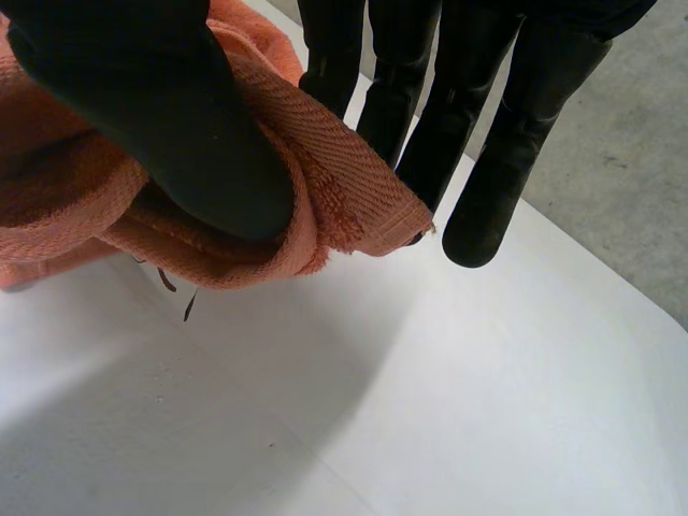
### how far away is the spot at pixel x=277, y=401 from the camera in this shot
About 169 millimeters.

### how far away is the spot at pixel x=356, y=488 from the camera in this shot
About 160 millimeters.

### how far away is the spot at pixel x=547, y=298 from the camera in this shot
About 382 millimeters.

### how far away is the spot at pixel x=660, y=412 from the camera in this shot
About 342 millimeters.

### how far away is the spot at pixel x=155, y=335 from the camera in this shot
About 161 millimeters.

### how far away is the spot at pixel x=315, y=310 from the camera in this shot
About 214 millimeters.

